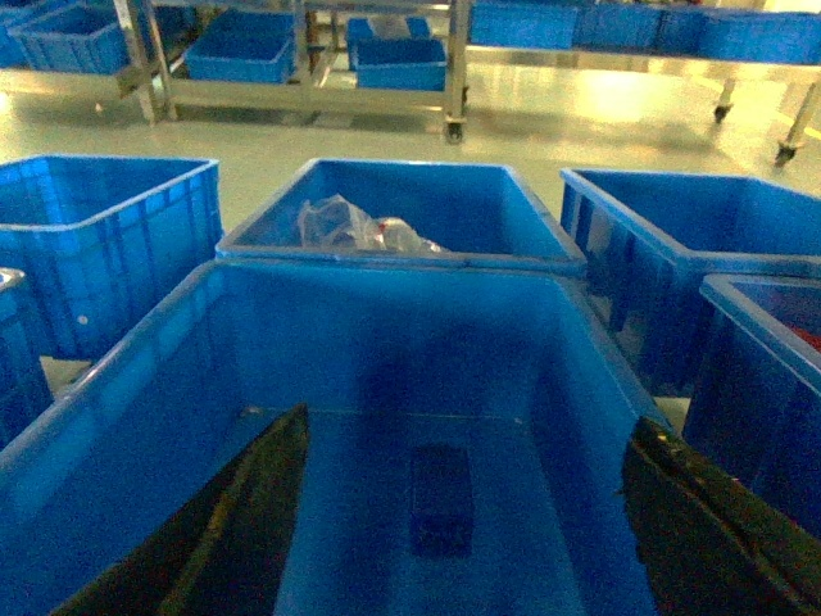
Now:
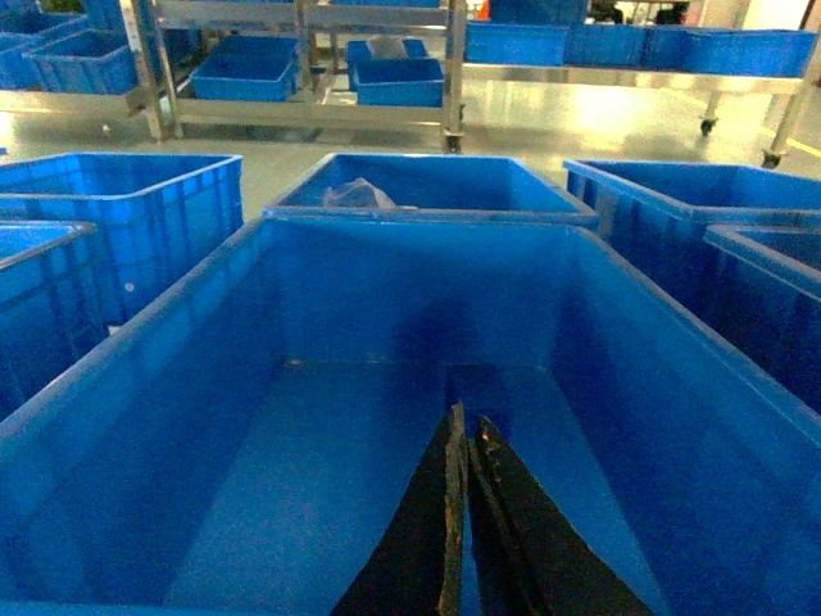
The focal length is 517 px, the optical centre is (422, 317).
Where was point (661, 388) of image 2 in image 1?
hidden
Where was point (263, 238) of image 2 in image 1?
[211, 287]
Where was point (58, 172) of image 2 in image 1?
[24, 177]
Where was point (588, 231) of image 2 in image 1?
[571, 282]
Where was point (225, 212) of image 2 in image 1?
[199, 224]
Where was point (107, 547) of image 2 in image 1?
out of view
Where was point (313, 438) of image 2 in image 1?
hidden
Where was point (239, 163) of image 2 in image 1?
[215, 169]
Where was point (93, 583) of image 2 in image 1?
out of view
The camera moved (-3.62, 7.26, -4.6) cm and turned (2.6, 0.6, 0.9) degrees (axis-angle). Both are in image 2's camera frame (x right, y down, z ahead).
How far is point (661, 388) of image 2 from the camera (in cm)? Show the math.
In image 1: hidden, so can't triangulate
Depth ≈ 32.3 cm
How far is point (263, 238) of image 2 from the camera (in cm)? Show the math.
In image 1: (211, 287)
Lens distortion: small
With the camera's turn undone = (211, 287) rotated by (-2.6, -0.6, -0.9) degrees = (205, 314)
Disparity in y = 314 − 238 = 76 px
Pixels from centre = 314 − 317 = -3 px
Depth = (focal length × move down − pixels from centre × move ahead) / disparity = (517 × 7.26 − (-3) × (-4.6)) / 76 = (3753.42 − 13.8) / 76 = 3739.62 / 76 = 49.2 cm
